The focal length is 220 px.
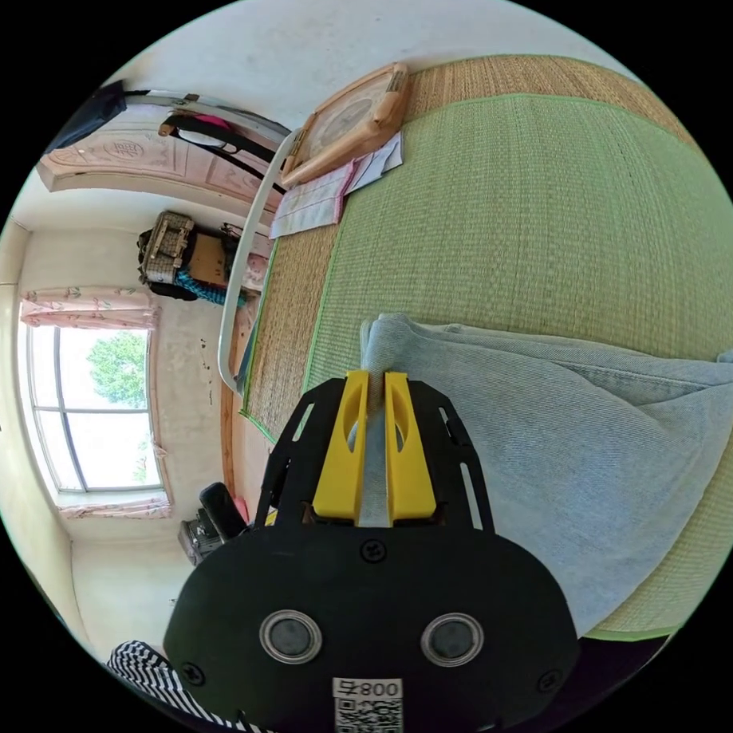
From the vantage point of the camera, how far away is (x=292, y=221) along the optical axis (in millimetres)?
540

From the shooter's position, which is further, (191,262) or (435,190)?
(191,262)

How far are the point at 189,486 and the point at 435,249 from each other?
451.1cm

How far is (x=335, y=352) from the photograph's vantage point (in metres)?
0.398

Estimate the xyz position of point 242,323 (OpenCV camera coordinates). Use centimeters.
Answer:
(-167.2, -59.6, 274.6)

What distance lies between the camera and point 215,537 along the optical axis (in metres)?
2.855

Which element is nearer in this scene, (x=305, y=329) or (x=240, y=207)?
(x=305, y=329)

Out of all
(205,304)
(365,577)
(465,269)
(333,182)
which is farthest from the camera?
(205,304)

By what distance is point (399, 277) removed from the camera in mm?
322

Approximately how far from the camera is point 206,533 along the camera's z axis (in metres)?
2.775

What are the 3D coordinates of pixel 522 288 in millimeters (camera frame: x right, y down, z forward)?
(176, -91, 209)

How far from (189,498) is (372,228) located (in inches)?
183.70

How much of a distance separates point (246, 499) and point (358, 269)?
3.777 metres

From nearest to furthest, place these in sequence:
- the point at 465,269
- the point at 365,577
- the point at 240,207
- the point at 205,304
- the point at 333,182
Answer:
1. the point at 365,577
2. the point at 465,269
3. the point at 333,182
4. the point at 240,207
5. the point at 205,304

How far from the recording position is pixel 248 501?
272.8 cm

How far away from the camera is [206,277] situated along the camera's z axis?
1.766 metres

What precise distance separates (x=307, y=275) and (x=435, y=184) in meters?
0.331

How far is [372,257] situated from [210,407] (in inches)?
136.46

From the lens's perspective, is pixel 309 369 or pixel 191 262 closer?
pixel 309 369

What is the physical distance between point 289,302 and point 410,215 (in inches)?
13.80

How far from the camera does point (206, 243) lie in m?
1.651

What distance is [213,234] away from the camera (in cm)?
169.3

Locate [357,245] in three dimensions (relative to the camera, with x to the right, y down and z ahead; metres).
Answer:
(-0.017, -0.225, 0.383)
